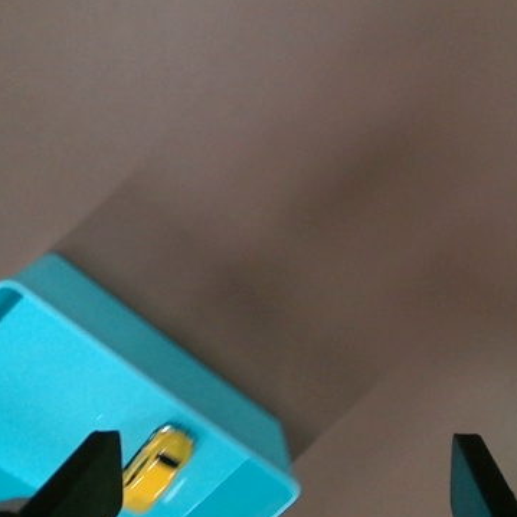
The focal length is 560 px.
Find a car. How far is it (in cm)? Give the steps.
Location: (157, 467)
Opposite edges: (124, 509), (183, 430)
Apparent size = sqrt((183 - 124)**2 + (509 - 430)**2) = 99 px
Real size ~ 9.9 cm
Depth = focal length * real size / apparent size = 560 * 9.9 / 99 = 56.0 cm
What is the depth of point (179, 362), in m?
0.533
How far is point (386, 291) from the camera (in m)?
0.577
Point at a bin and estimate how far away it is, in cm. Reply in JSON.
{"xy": [212, 396], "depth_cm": 52.6}
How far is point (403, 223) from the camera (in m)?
0.557
